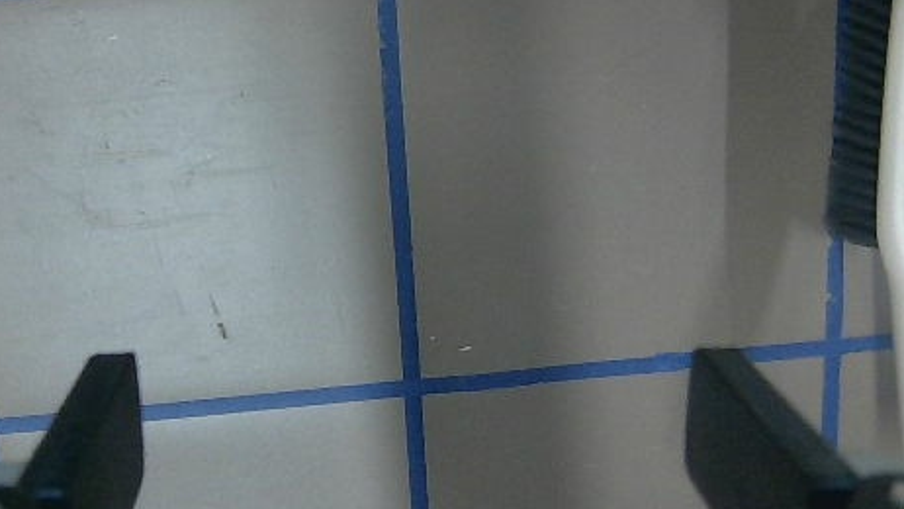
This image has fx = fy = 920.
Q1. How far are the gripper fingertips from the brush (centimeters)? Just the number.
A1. 37.8

